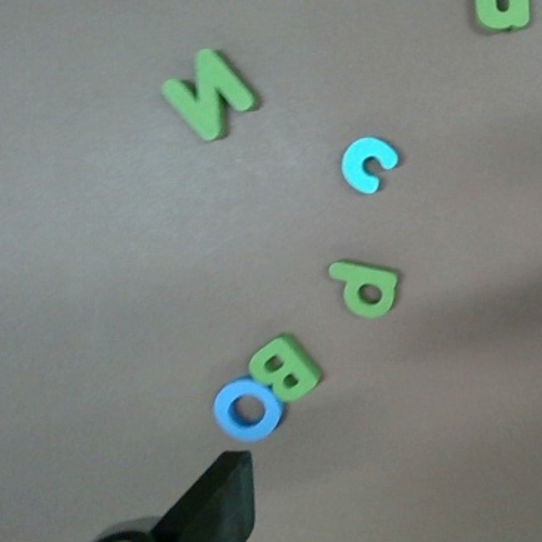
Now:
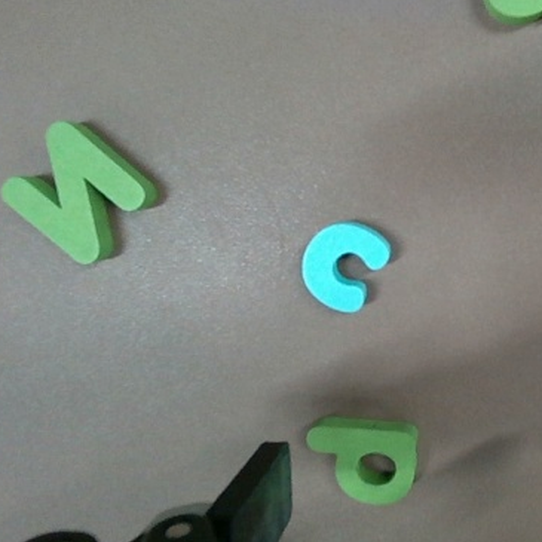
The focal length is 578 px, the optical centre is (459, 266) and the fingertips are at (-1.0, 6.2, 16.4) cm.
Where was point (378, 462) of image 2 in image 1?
[371, 291]
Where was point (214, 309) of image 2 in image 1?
[281, 181]
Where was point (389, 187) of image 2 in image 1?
[402, 121]
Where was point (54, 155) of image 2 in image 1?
[198, 69]
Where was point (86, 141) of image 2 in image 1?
[219, 64]
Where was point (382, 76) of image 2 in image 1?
[406, 50]
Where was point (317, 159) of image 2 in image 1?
[359, 96]
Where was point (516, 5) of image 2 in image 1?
[493, 20]
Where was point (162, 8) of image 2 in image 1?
out of view
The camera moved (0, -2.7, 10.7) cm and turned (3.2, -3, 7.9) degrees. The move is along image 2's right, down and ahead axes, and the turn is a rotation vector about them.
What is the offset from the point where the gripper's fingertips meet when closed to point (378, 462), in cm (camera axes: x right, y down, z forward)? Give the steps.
Match in image 1: (371, 291)
Lens distortion: small
With the camera's turn undone = (371, 291) rotated by (-3.2, 3, -7.9) degrees = (408, 333)
Disparity in y = 333 − 462 = -129 px
Pixels from centre = 333 − 266 = 67 px
Depth = (focal length × move down − pixels from centre × move ahead) ÷ disparity = (578 × (-2.7) − 67 × 10.7) ÷ (-129) = (-1560.6 − 716.9) ÷ (-129) = -2277.5 ÷ (-129) = 17.7 cm
Right of the camera = (x − centre x) × depth ÷ focal length = (378 − 459) × 17.7 ÷ 578 = -2.5 cm
Down from the camera = (y − centre y) × depth ÷ focal length = (462 − 266) × 17.7 ÷ 578 = 6.0 cm
From the fingertips = (right, down, depth) − fingertips = (-2.5, 6.0, 17.7) − (-1.0, 6.2, 16.4) = (-1.5, -0.2, 1.3) cm
Between the fingers? maybe
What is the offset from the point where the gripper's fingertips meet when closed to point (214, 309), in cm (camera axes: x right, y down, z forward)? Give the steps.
Match in image 1: (281, 181)
Lens distortion: small
With the camera's turn undone = (281, 181) rotated by (-3.2, 3, -7.9) degrees = (307, 237)
Disparity in x = 307 − 214 = 93 px
Pixels from centre = 307 − 459 = -152 px
Depth = (focal length × move right − pixels from centre × move ahead) ÷ disparity = (578 × 0 − (-152) × 10.7) ÷ 93 = (0 − (-1626.4)) ÷ 93 = 1626.4 ÷ 93 = 17.5 cm
Right of the camera = (x − centre x) × depth ÷ focal length = (214 − 459) × 17.5 ÷ 578 = -7.4 cm
Down from the camera = (y − centre y) × depth ÷ focal length = (309 − 266) × 17.5 ÷ 578 = 1.3 cm
From the fingertips = (right, down, depth) − fingertips = (-7.4, 1.3, 17.5) − (-1.0, 6.2, 16.4) = (-6.4, -4.9, 1.1) cm
Between the fingers? no
